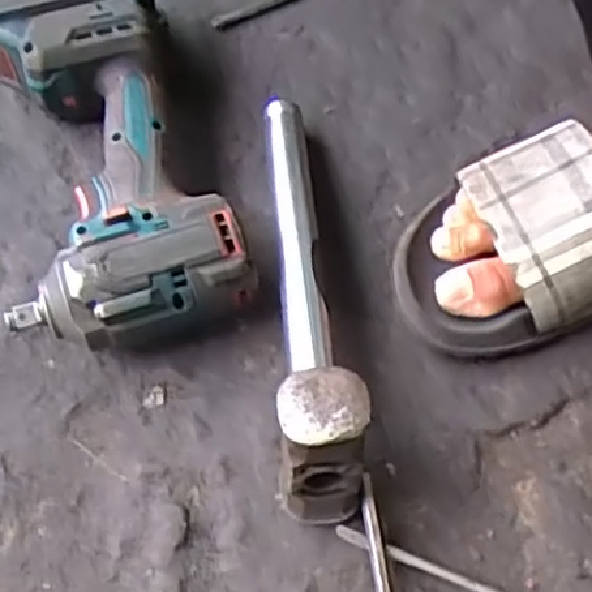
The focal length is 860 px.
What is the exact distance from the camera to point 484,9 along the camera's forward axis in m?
0.647

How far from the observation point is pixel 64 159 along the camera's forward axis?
22.04 inches

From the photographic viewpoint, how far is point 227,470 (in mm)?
472

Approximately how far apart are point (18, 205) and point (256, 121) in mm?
165

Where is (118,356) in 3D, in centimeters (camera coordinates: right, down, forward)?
(-10.5, 3.6, 50.3)

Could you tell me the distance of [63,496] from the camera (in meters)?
0.469

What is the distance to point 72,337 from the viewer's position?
47.6 centimetres

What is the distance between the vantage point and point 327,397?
39.2cm

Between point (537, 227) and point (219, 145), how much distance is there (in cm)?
21.0

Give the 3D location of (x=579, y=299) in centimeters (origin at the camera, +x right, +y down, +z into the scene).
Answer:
(15.9, 0.2, 49.5)

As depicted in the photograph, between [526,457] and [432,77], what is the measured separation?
0.274 meters

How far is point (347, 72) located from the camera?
615 mm

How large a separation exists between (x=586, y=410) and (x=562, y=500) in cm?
5.8

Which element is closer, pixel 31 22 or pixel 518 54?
pixel 31 22

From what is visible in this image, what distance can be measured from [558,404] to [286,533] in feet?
0.566

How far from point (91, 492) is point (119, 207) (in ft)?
0.525

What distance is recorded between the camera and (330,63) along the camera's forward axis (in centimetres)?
61.5

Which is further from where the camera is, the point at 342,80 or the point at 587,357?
the point at 342,80

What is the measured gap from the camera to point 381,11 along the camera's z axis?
0.632 m

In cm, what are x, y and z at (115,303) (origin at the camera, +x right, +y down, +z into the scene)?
(-9.7, 0.4, 45.7)

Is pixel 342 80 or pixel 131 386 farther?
pixel 342 80
